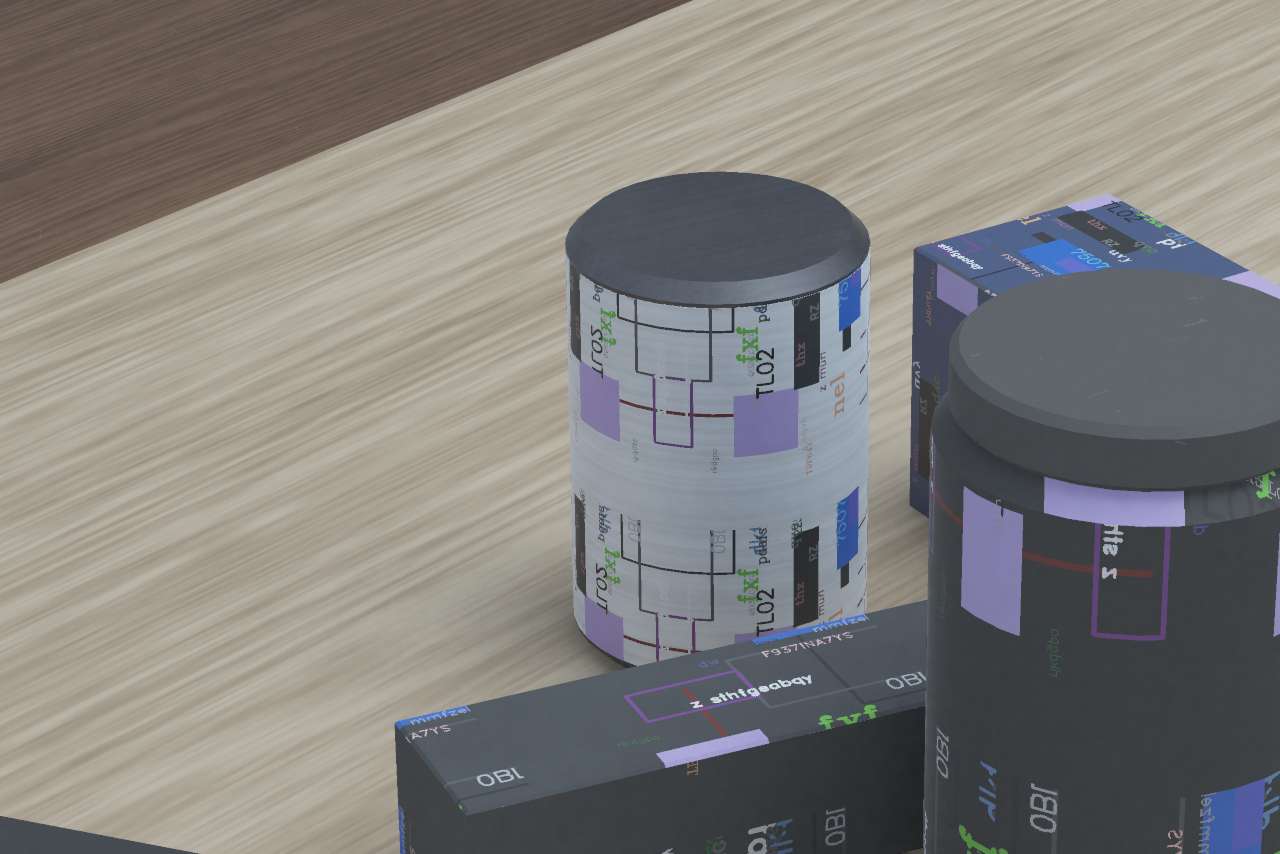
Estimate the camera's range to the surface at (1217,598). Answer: about 88.8 centimetres
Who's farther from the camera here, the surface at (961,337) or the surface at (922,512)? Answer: the surface at (922,512)
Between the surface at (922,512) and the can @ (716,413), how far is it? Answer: about 13.3 centimetres
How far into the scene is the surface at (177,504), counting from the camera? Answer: about 116.1 centimetres
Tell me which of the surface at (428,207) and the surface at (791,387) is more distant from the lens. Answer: the surface at (428,207)
